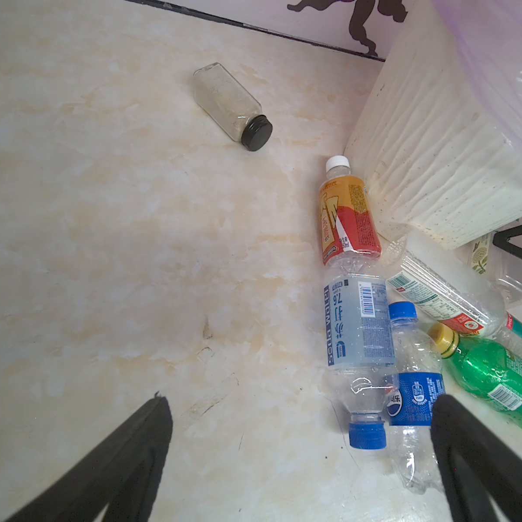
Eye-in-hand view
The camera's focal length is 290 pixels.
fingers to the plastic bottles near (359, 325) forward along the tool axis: 14.5 centimetres
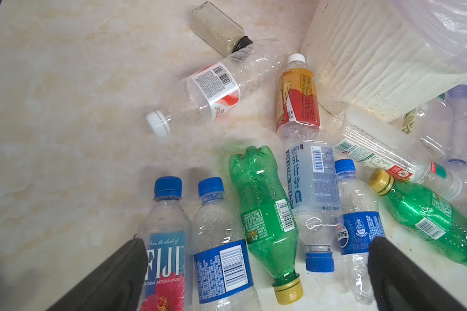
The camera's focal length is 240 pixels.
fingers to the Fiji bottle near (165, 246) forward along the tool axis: 8.9 centimetres
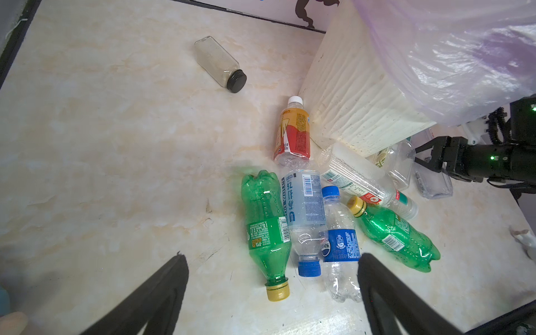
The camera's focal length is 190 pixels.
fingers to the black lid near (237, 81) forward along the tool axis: 32.1 centimetres
